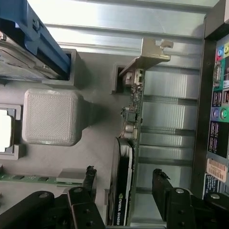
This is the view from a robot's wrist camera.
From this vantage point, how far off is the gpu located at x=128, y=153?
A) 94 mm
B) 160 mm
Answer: B)
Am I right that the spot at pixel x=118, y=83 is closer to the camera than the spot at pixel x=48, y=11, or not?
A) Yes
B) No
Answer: A)
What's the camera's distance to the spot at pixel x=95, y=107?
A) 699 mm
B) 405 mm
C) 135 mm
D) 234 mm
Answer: D)
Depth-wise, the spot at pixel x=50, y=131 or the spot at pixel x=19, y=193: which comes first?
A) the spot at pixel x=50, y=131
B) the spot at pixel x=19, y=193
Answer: A)
